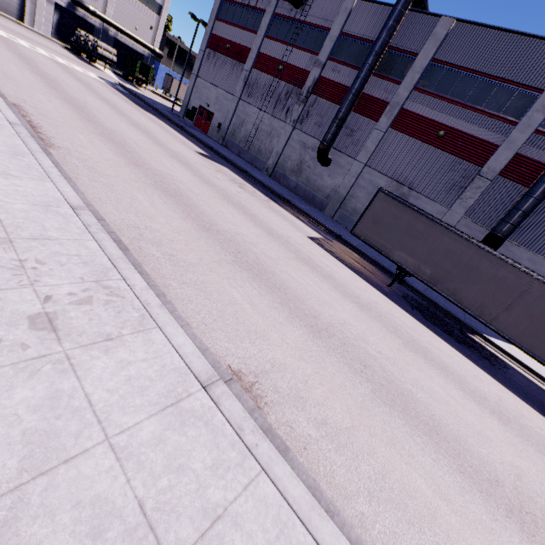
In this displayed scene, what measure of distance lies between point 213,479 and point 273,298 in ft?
15.9

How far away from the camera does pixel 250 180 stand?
70.2 feet

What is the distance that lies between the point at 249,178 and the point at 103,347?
20.6 m

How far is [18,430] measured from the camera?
252cm

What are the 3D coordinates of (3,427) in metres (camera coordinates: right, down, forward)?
(-2.45, 1.42, 2.48)

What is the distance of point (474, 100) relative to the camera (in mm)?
17797

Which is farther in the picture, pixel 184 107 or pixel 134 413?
pixel 184 107

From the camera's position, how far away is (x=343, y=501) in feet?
12.2

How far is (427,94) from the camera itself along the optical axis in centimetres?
1914

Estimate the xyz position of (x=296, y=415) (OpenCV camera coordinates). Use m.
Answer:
(0.40, 2.38, 4.54)

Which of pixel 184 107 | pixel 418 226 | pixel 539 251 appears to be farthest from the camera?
pixel 184 107

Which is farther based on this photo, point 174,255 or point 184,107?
point 184,107

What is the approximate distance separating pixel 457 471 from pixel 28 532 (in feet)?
21.6

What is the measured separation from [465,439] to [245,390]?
554 centimetres

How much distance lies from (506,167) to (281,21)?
76.4ft

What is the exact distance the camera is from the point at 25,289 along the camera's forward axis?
3.76 m

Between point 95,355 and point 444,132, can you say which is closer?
point 95,355

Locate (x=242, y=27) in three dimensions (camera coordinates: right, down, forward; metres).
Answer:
(-3.09, -25.03, 27.86)

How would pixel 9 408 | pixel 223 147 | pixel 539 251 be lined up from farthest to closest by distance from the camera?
pixel 223 147 → pixel 539 251 → pixel 9 408

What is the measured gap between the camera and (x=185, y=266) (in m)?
6.66

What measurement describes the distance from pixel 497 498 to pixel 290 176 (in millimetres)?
24784

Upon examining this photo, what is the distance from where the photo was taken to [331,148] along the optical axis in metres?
23.4

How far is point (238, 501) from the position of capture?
2887mm
